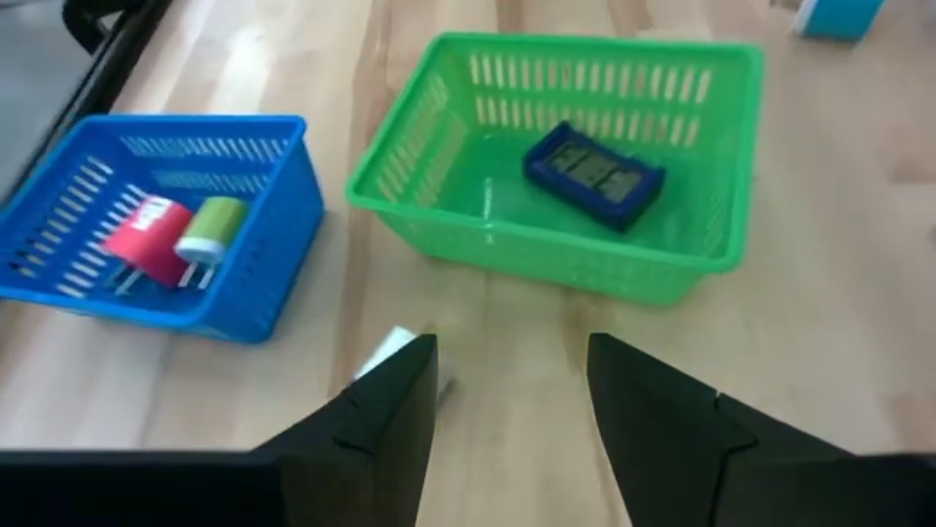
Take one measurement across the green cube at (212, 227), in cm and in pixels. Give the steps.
True span ≈ 3.9 cm
Endpoints: (193, 262), (231, 196)
Span in pixels = sqrt((231 - 193)^2 + (262 - 196)^2) = 76 px
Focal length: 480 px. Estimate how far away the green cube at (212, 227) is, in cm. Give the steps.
Depth = focal length * true span / span in pixels = 480 * 3.9 / 76 = 24.6 cm
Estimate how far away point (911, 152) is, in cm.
21.7
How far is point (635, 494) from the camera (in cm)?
8.3
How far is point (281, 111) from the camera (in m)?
0.329
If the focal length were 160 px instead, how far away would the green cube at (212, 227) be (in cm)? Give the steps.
Depth = focal length * true span / span in pixels = 160 * 3.9 / 76 = 8.2 cm
